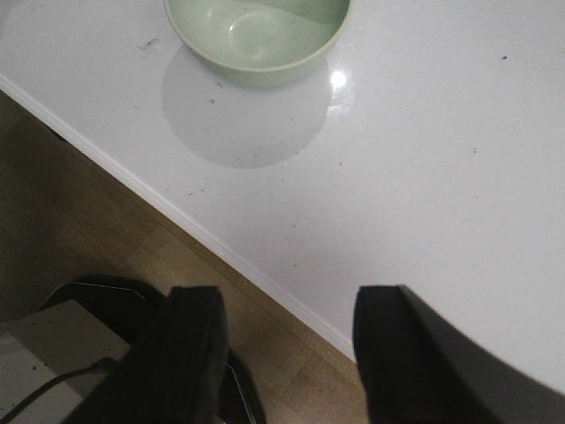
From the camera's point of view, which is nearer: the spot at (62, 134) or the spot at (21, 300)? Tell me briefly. The spot at (62, 134), it seems.
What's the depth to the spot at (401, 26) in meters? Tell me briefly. Looks like 0.37 m.
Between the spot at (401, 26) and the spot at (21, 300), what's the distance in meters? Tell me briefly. Close to 1.08 m.
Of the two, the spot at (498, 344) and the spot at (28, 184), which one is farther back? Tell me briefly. The spot at (28, 184), I'd say.
